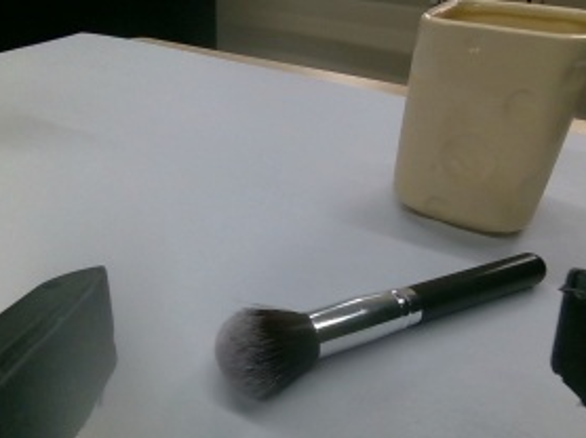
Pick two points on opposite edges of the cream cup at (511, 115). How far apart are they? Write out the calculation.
Real size ≈ 7.8 cm
Endpoints: (408, 95), (567, 127)
Size in the image = √((567 - 408)² + (127 - 95)²) = 162 px
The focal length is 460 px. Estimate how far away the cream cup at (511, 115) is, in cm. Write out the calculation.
Distance from the camera = focal length · real size / size in the image = 460 · 7.8 / 162 = 22.1 cm
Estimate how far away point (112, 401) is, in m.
0.175
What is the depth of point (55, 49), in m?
0.578
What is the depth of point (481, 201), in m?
0.249
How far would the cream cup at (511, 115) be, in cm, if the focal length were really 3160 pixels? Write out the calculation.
Distance from the camera = focal length · real size / size in the image = 3160 · 7.8 / 162 = 152.1 cm
